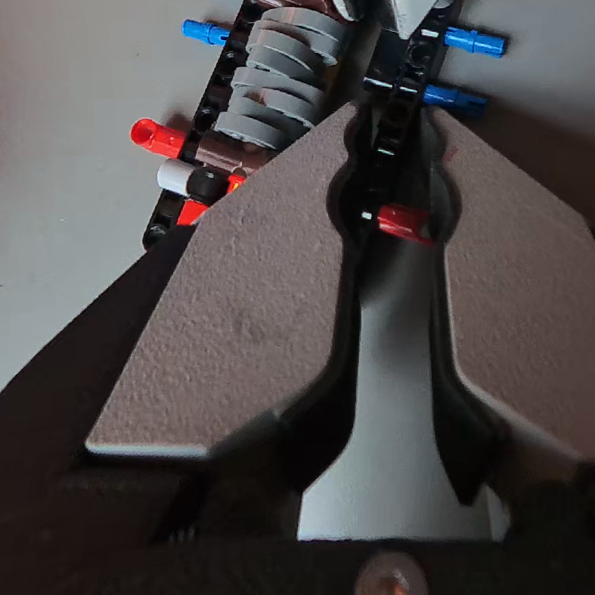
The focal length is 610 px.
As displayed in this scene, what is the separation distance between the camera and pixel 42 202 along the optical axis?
0.613ft

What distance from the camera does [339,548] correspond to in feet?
0.192

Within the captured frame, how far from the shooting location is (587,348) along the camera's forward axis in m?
0.074

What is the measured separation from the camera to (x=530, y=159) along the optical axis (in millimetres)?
137

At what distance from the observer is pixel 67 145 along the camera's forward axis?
0.184 meters

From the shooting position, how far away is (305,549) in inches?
2.32

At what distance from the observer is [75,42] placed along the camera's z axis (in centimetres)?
18.4

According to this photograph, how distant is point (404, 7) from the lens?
11.1 cm
